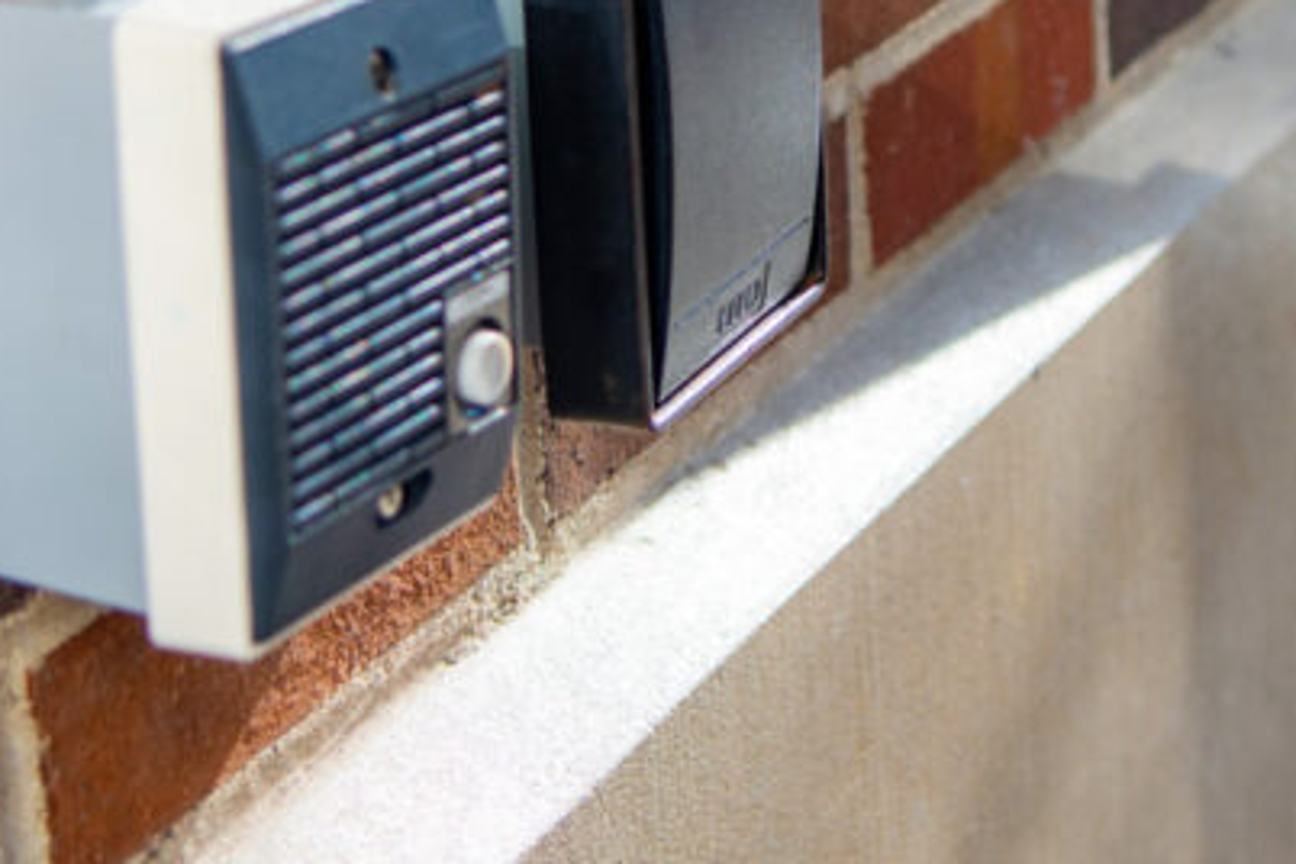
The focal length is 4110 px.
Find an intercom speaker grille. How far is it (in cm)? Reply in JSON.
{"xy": [382, 285], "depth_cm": 72.9}
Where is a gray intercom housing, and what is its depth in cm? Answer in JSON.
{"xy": [230, 269], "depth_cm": 69.3}
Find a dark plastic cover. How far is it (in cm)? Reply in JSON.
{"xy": [668, 62], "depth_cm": 82.4}
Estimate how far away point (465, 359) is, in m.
0.76
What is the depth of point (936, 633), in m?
1.09
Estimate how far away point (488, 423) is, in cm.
77.4
